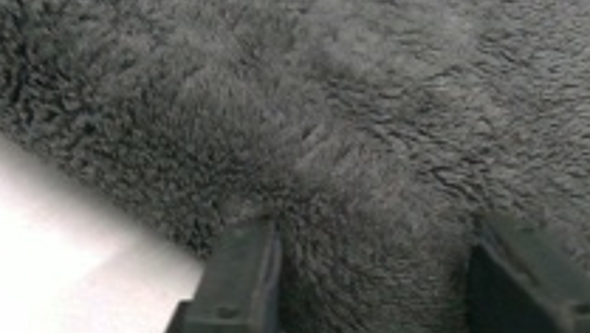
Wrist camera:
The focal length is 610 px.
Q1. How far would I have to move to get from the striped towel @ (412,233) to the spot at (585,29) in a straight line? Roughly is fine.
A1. I don't see the striped towel anywhere in the frame.

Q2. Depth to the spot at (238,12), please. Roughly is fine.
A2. 106 mm.

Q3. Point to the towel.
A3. (348,63)

